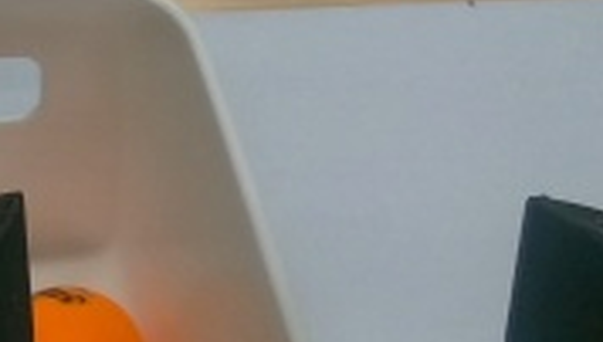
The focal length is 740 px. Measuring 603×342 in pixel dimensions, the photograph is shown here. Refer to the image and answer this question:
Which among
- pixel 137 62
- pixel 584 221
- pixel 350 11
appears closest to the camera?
pixel 584 221

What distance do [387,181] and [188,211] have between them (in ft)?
0.43

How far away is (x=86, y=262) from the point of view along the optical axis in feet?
0.71

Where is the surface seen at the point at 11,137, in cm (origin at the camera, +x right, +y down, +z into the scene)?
(-7.4, -0.9, 18.1)

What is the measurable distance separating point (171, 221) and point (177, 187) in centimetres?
1.1

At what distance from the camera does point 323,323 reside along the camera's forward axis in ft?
0.78

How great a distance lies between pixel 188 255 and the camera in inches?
6.58

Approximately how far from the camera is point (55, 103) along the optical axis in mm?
178

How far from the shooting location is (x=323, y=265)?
25.2cm

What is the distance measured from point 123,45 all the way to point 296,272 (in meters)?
0.11

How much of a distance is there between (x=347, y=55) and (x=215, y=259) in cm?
17.9

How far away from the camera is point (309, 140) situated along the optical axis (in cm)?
28.2

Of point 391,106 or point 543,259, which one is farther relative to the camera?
point 391,106

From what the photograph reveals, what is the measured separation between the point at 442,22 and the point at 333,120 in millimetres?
85

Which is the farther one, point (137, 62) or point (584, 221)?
point (137, 62)

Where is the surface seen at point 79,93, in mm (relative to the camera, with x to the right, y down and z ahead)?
(-55, -19, 178)

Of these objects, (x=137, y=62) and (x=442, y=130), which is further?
(x=442, y=130)

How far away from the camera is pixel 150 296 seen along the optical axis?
198 mm

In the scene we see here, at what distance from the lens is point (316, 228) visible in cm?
26.0

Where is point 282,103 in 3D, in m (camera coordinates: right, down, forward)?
(-0.008, -0.026, 0.288)

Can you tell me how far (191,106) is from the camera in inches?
6.17

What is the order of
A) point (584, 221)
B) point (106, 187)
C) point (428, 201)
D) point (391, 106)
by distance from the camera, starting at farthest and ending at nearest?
1. point (391, 106)
2. point (428, 201)
3. point (106, 187)
4. point (584, 221)

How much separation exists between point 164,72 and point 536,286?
0.10 meters
